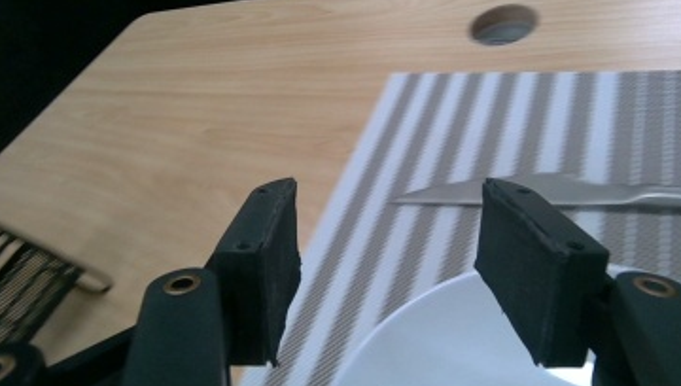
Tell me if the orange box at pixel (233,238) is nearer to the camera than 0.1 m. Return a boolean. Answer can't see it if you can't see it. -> can't see it
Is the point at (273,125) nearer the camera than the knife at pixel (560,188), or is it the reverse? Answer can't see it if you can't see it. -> Should be the knife at pixel (560,188).
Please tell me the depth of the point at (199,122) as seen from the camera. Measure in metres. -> 0.387 m or so.
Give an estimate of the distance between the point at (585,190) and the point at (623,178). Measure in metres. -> My estimate is 0.019 m.
